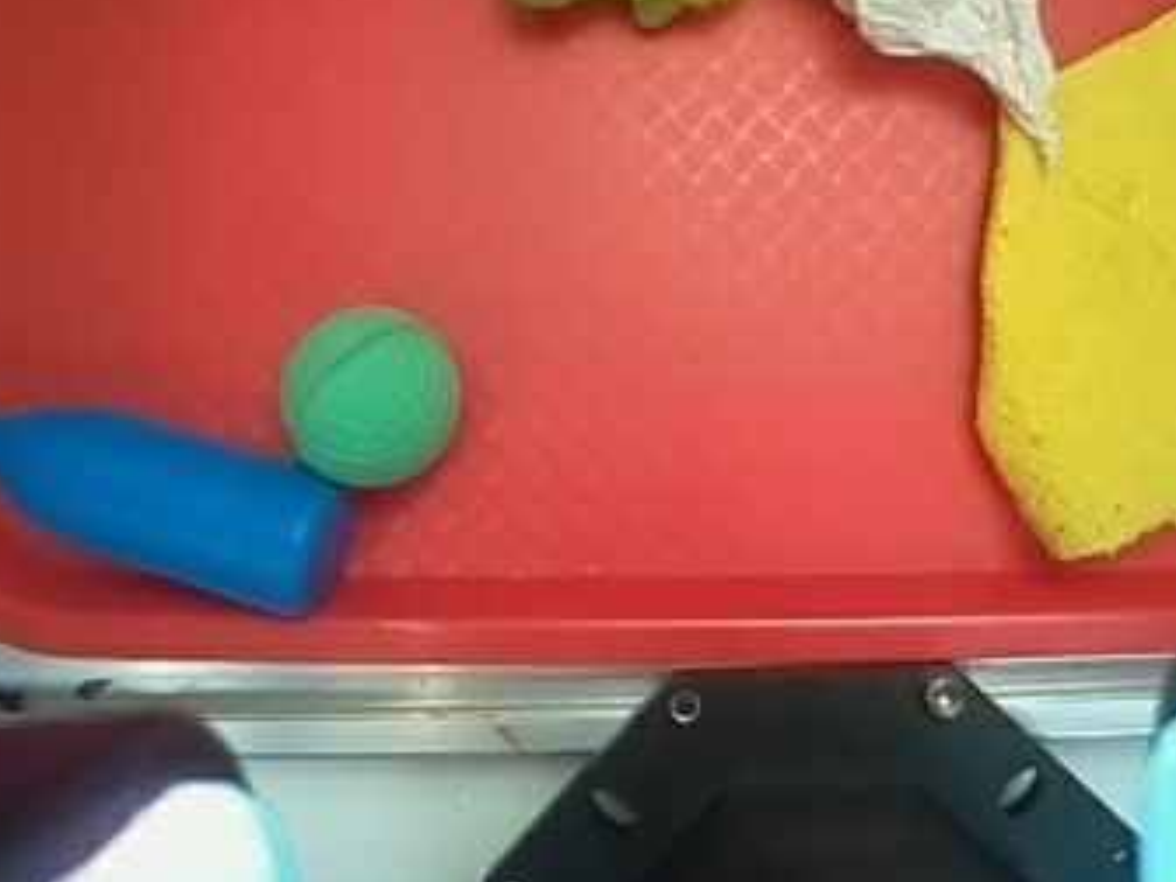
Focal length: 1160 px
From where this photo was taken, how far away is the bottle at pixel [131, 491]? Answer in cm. Approximately 24.8 cm
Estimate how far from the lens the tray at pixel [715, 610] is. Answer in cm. Approximately 27.3 cm
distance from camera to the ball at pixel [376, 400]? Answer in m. Approximately 0.249 m
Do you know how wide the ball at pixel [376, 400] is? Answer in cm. Approximately 3.8 cm
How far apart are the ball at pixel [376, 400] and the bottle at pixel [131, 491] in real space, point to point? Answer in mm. Approximately 58 mm
